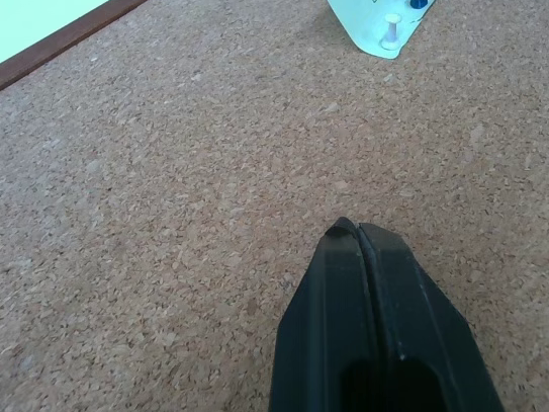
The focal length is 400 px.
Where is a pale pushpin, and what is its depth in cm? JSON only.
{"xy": [389, 43], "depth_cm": 15.9}
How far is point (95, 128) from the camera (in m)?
0.149
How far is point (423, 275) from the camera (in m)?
0.080
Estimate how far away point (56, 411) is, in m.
0.089
